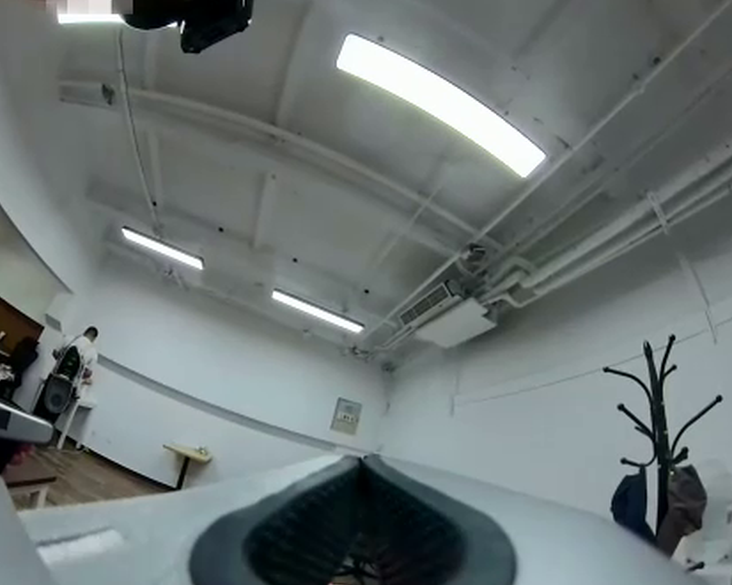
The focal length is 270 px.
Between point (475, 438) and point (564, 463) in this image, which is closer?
point (564, 463)

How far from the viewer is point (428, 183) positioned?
8.149 ft

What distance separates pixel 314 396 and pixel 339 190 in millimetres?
3366

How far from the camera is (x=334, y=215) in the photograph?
3.013 metres

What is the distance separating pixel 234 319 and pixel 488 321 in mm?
3951

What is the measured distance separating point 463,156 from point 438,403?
2966 millimetres

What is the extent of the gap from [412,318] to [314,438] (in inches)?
105.29

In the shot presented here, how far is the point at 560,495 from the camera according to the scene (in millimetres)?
1427

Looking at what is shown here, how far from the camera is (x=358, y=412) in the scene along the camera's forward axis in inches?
178.07

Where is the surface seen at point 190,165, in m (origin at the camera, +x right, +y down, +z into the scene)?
(-2.042, -1.542, 2.731)

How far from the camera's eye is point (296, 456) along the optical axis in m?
3.795

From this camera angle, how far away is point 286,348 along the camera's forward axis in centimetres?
452.0

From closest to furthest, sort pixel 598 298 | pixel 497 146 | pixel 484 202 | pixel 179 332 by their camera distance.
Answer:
pixel 497 146
pixel 598 298
pixel 484 202
pixel 179 332

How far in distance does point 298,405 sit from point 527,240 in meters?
4.041

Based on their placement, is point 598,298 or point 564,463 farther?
point 598,298

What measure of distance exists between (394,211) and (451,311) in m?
1.206

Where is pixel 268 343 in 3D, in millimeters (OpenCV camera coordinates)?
(-1694, 856, 4425)

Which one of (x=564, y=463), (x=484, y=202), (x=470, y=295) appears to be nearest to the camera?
(x=564, y=463)

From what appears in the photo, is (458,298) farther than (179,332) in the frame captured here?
No

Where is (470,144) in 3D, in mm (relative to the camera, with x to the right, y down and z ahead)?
(872, -1263, 2078)

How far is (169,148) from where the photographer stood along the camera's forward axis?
2.554m

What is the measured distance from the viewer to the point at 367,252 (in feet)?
11.049

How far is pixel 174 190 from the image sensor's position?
9.954ft
